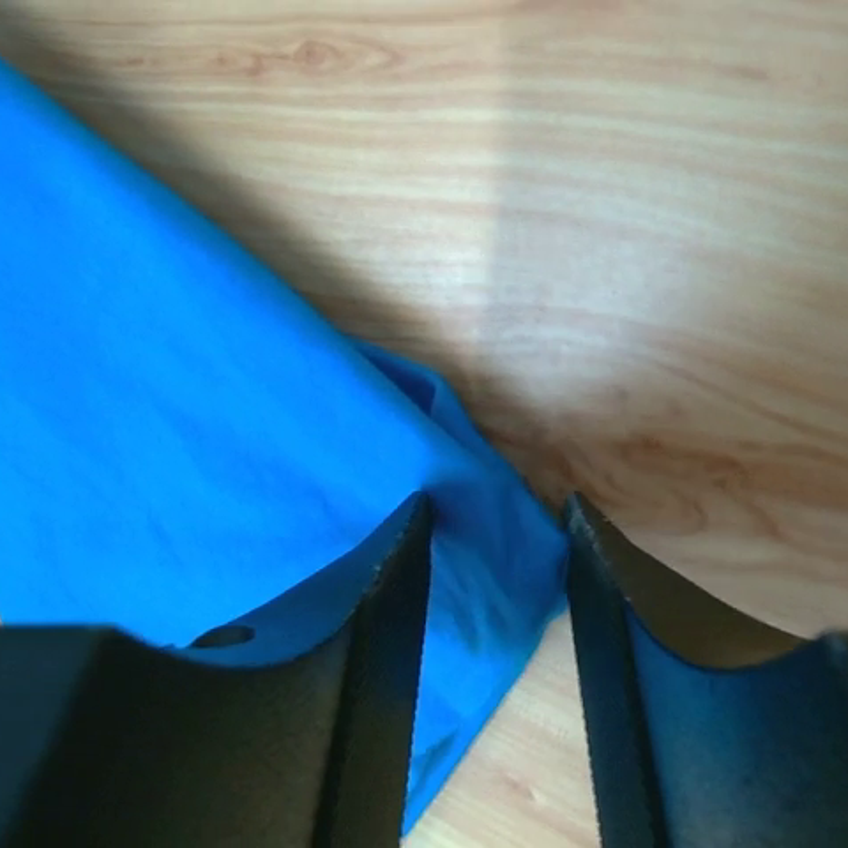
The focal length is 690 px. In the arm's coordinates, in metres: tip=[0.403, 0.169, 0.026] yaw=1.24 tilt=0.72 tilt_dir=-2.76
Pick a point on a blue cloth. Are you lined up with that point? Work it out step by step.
Blue cloth: pixel (170, 442)
Spot straight below the gripper: (497, 514)
Gap right in the picture ≈ -0.094 m
Gap up in the picture ≈ 0.003 m
Picture right, in the arm's axes = (cos(yaw), sin(yaw)) = (cos(1.24), sin(1.24)) = (0.325, 0.946)
Picture up, in the arm's axes = (-sin(yaw), cos(yaw)) = (-0.946, 0.325)
Move = gap right × picture right + gap up × picture up = -0.094 × (0.325, 0.946) + 0.003 × (-0.946, 0.325) = (-0.033, -0.088) m
Goal = tip + move = (0.403, 0.169) + (-0.033, -0.088) = (0.370, 0.081) m
Distance to move = √((-0.033)² + (-0.088)²) = 0.094 m
Lined up (within 0.02 m)? 0.094 ≥ 0.02, so no
